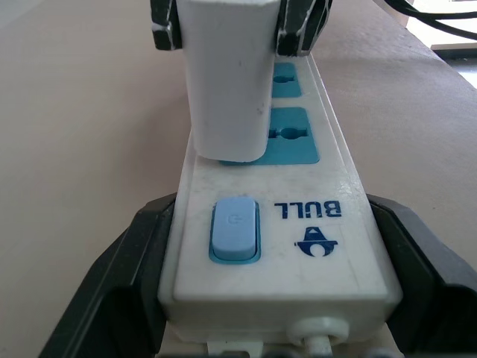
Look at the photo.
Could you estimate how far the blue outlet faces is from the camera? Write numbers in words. eleven centimetres
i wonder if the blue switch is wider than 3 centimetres no
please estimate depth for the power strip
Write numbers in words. eight centimetres
